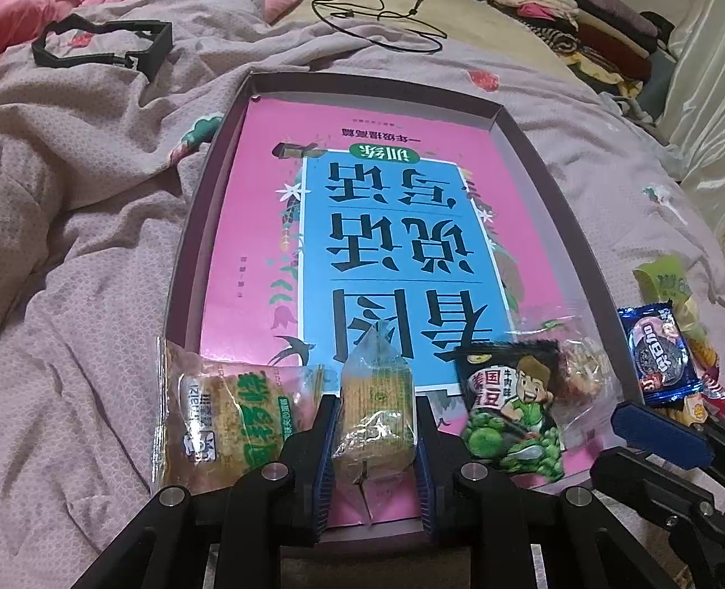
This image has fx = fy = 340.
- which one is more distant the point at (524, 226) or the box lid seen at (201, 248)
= point at (524, 226)
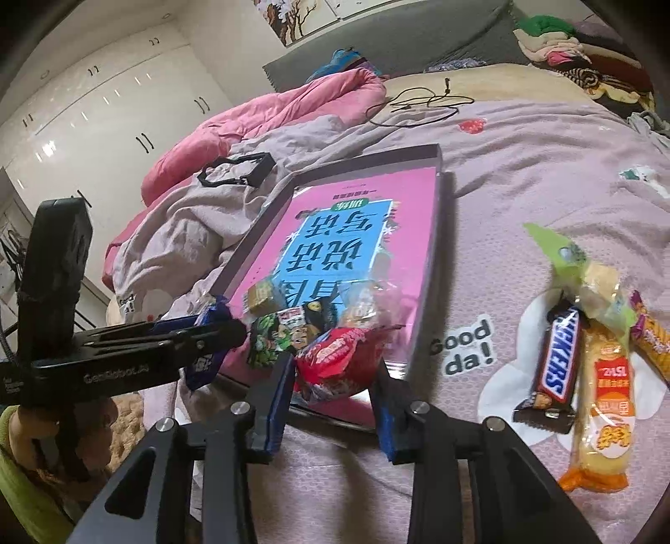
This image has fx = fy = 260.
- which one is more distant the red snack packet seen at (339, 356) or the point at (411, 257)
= point at (411, 257)
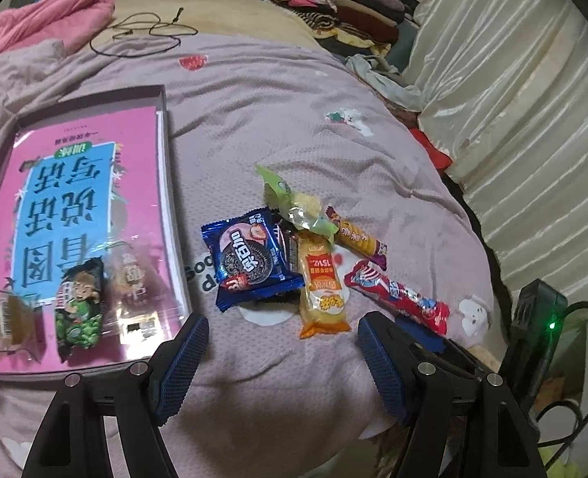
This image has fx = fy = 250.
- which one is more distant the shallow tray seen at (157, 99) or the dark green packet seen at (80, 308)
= shallow tray
